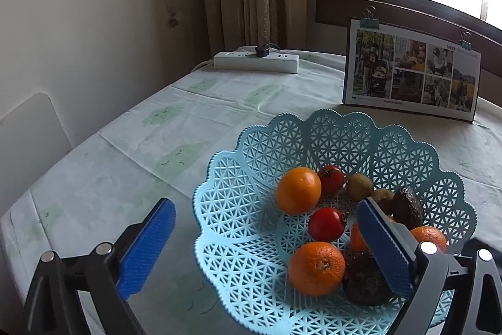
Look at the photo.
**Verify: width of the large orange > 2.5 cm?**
yes

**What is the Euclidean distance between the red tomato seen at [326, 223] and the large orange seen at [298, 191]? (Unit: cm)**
3.5

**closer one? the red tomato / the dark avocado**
dark avocado

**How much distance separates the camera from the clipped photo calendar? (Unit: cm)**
32.0

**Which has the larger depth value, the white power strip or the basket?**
white power strip

